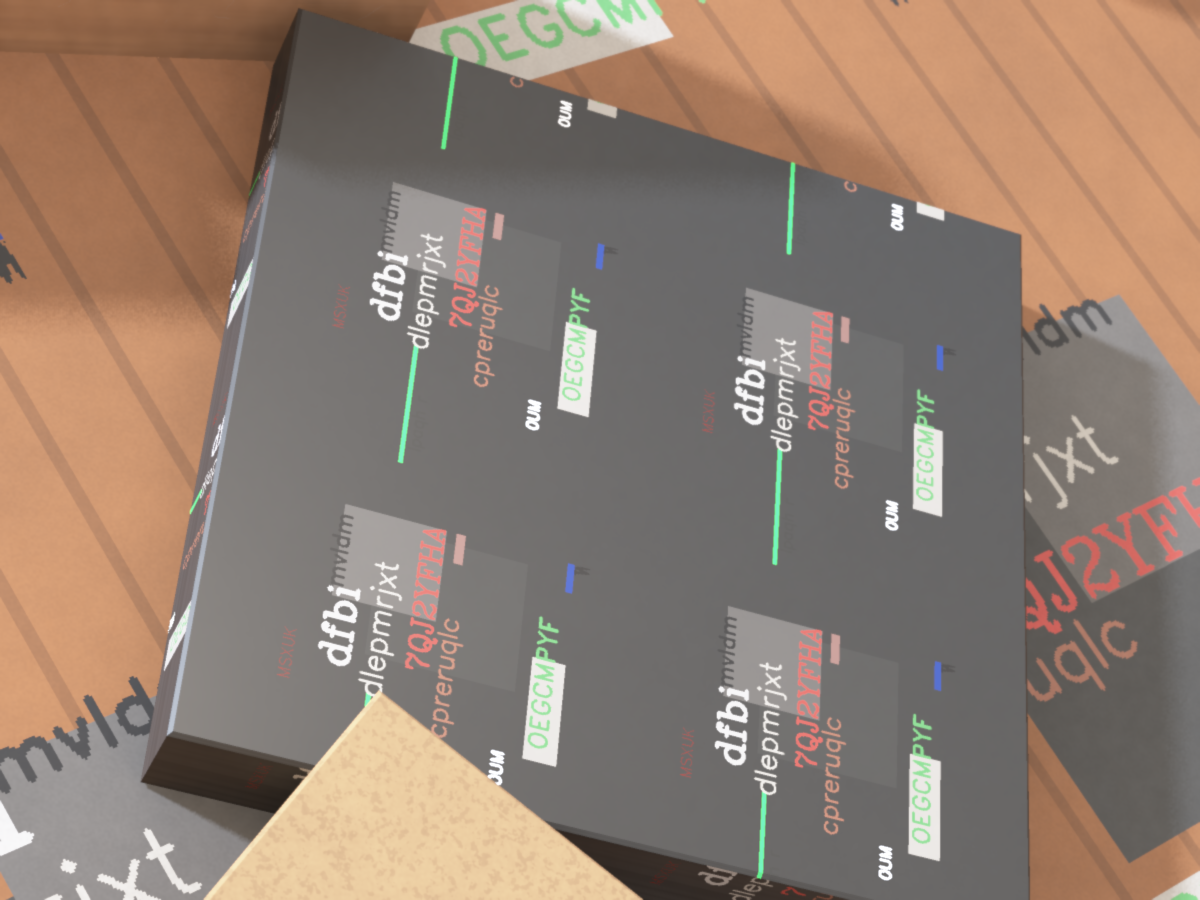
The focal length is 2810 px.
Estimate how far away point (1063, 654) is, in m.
0.61
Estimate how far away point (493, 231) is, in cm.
58.3
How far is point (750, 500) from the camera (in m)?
0.57
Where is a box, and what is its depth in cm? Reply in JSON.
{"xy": [612, 487], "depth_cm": 56.0}
